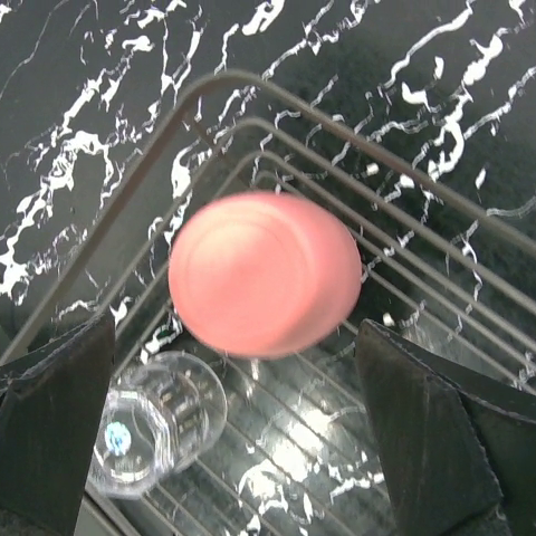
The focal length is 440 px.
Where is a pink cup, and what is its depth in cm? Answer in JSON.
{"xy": [267, 268], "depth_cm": 14.2}
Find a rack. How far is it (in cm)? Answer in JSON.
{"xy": [292, 468], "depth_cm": 27.1}
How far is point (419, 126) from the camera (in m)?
0.25
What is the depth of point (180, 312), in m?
0.15
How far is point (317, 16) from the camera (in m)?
0.27
